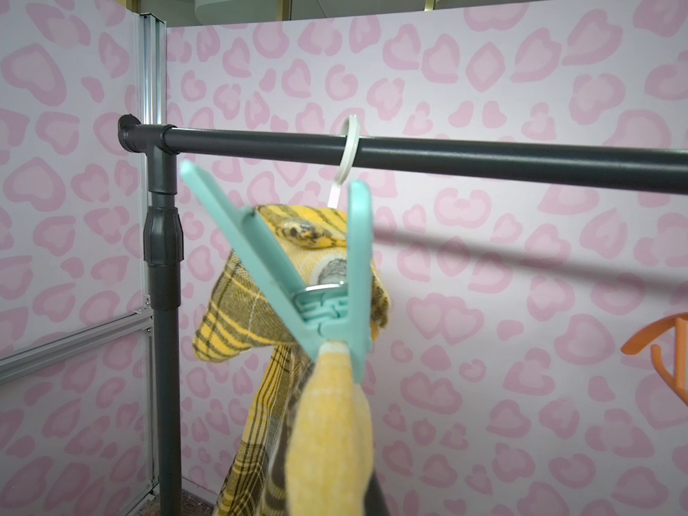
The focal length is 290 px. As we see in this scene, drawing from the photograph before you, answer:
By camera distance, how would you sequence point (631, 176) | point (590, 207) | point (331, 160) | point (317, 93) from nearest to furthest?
point (631, 176) → point (331, 160) → point (590, 207) → point (317, 93)

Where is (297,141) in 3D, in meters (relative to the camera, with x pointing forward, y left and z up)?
(0.199, 0.033, 0.075)

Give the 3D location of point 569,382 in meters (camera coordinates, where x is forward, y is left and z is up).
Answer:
(0.446, -0.338, -0.175)

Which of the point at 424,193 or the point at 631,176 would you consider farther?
the point at 424,193

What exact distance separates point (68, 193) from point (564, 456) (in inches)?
35.07

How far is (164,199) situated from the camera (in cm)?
25.6

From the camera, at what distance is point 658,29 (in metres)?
0.37

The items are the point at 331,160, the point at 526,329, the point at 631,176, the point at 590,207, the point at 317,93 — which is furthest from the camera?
the point at 317,93

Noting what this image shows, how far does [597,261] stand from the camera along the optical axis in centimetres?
42.1

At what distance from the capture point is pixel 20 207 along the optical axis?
411 millimetres

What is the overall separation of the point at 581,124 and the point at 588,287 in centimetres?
21.2

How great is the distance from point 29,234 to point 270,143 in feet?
1.59

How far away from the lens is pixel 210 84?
54.3 centimetres

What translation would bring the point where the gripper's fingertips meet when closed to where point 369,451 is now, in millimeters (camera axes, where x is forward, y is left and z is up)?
(-19, -10, 4)

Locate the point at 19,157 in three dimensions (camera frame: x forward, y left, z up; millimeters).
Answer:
(402, 474, 137)

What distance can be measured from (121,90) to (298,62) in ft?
1.09

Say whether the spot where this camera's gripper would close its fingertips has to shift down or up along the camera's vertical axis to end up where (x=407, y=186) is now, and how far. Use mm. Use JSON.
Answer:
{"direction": "up", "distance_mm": 161}

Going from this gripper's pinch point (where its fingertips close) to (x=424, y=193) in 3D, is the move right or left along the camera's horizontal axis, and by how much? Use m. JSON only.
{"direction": "right", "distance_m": 0.133}

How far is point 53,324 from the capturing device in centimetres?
46.9

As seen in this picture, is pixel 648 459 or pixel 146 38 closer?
pixel 648 459

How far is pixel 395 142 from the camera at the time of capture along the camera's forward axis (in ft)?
0.59

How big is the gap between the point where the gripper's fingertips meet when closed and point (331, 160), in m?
0.15

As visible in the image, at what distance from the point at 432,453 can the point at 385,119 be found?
1.786ft

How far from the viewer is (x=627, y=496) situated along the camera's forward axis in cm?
44.1

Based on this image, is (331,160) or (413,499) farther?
(413,499)

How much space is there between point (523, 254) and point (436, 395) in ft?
0.85

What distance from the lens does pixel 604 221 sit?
16.27 inches
